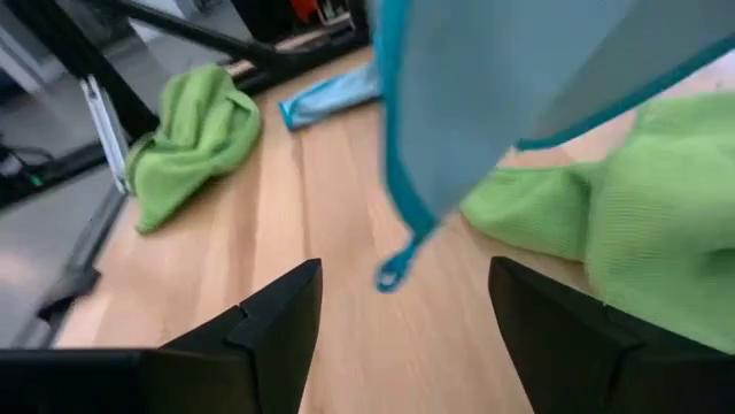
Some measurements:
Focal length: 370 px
Query: Would a small pan to the right move the cloth at (x=190, y=155) closer to the edge of the picture?
Result: yes
Query: If the robot shifts sideways to the camera's right, does it go toward or away from the cloth at (x=190, y=155)?
Result: away from
